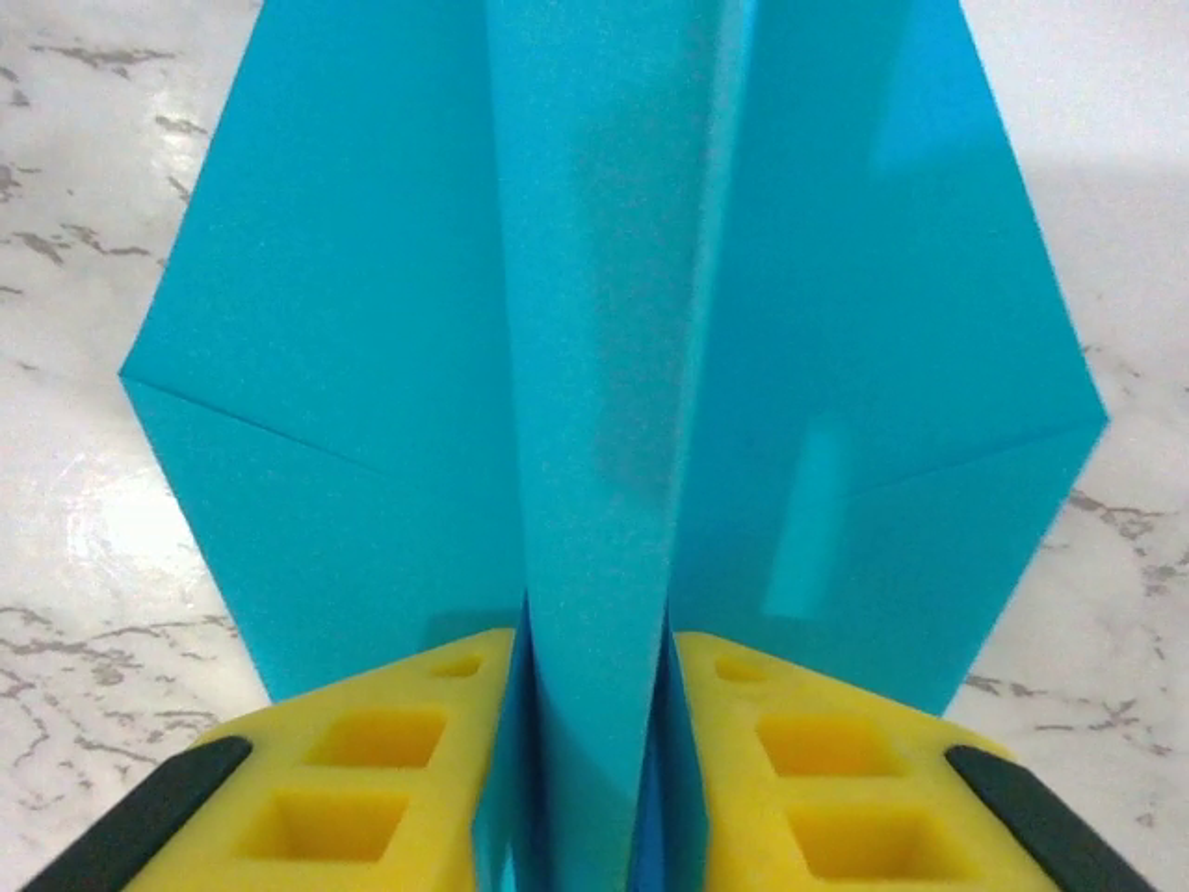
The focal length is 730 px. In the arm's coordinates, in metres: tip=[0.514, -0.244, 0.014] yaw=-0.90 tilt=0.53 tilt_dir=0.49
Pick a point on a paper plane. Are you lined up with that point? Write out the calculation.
Paper plane: at (614, 354)
Going straight down, the gripper lands at: (599, 669)
Offset right in the picture: about -0.001 m
Offset up in the picture: about 0.038 m
Picture right, in the arm's axes = (cos(yaw), sin(yaw)) = (cos(-0.90), sin(-0.90)) = (0.622, -0.783)
Picture up, in the arm's axes = (-sin(yaw), cos(yaw)) = (0.783, 0.622)
Move = offset right * picture right + offset up * picture up = -0.001 * (0.622, -0.783) + 0.038 * (0.783, 0.622) = (0.029, 0.024) m
Goal = tip + move = (0.514, -0.244) + (0.029, 0.024) = (0.543, -0.220) m
Length of the move = sqrt(0.029^2 + 0.024^2) = 0.038 m
Lined up (within 0.02 m)? 0.038 >= 0.02, so no
